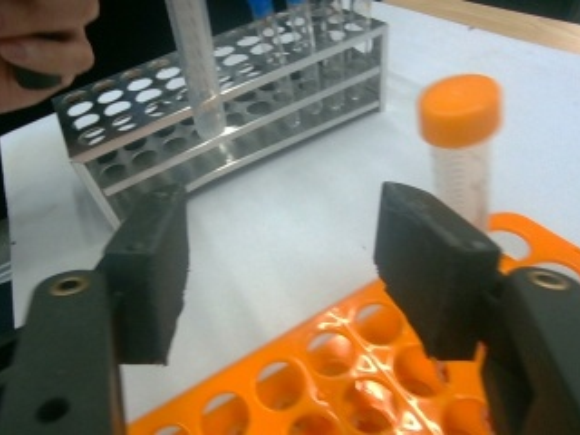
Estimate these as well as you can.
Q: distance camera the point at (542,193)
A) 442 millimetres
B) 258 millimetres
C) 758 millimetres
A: B)
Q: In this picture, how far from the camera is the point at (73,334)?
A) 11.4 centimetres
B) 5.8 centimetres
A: B)
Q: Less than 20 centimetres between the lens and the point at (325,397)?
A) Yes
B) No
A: A)
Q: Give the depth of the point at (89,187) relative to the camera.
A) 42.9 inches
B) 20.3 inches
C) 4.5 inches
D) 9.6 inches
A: D)
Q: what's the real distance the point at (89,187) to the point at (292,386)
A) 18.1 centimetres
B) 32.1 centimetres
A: A)
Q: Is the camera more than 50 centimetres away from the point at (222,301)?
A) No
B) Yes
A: A)
